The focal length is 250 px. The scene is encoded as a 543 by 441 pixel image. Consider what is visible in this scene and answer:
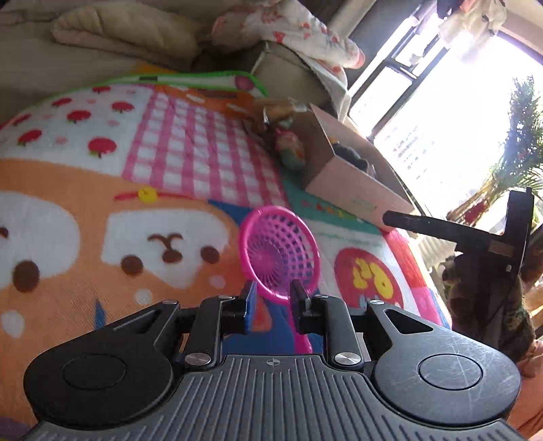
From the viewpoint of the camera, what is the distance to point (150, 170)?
21.7 cm

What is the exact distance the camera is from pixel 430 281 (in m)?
0.41

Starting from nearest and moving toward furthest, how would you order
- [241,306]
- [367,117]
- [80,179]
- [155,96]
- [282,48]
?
[241,306] → [80,179] → [155,96] → [282,48] → [367,117]

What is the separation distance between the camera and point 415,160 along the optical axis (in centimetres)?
229.4

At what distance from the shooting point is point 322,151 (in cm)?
33.3

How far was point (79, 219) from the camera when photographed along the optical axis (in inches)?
5.80

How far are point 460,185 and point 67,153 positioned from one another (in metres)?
2.64

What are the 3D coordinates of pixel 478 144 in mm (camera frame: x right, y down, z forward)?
(1948, -748, 1714)

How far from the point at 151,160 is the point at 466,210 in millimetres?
1869

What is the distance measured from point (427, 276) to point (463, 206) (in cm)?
145.7

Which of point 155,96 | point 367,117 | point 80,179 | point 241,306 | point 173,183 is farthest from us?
point 367,117

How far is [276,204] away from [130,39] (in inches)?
23.31

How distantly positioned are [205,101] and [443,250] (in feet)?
5.79

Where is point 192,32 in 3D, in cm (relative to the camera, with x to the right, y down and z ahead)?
(-21.1, -51.0, 51.0)

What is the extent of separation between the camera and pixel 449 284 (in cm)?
24.7

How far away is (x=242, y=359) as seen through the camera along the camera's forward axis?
0.197 ft

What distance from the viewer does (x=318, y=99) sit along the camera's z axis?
521 millimetres

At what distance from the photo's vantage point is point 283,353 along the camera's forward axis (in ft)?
0.58

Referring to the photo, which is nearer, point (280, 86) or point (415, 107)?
point (280, 86)

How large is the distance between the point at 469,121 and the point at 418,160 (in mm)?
721

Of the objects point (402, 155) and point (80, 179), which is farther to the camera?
point (402, 155)

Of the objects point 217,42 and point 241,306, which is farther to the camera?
point 217,42

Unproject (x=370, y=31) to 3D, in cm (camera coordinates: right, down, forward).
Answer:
(42.9, -84.1, 80.9)
